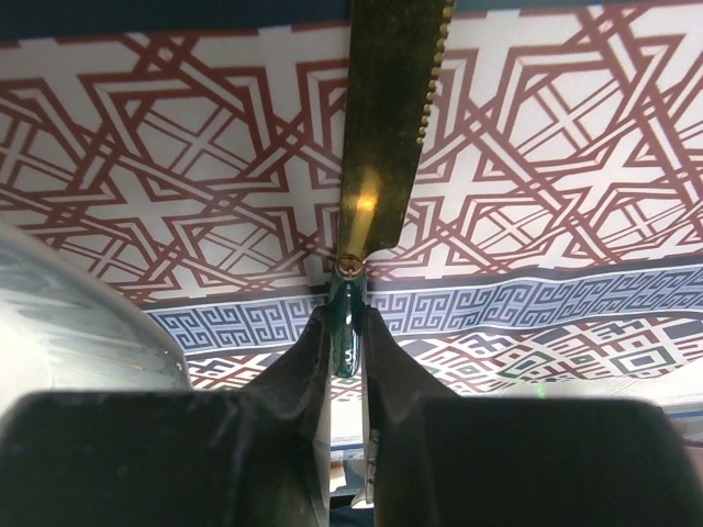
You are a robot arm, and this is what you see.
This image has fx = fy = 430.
Estimate how far from the lens point x=419, y=423 is. A rough figure will do.
4 centimetres.
Work out how far point x=464, y=26 is from the camera's viewpoint. A rough figure will do.
Point x=464, y=26 sits about 7 centimetres away.
is point x=69, y=452 nearer to camera compared to point x=609, y=49
Yes
Could you estimate how far point x=526, y=223 is from the camera? A rough figure will do.
Estimated at 12 centimetres.
